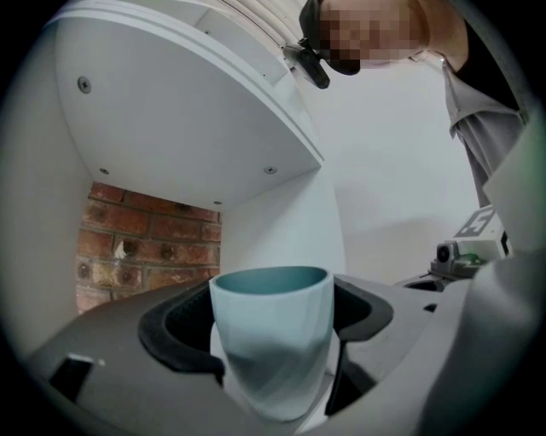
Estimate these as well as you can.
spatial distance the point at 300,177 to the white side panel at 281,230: 6.7 centimeters
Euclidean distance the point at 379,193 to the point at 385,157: 14.4 centimeters
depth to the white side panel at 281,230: 15.3 centimeters
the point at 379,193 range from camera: 34.9 centimeters
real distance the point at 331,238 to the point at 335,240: 0.4 centimeters
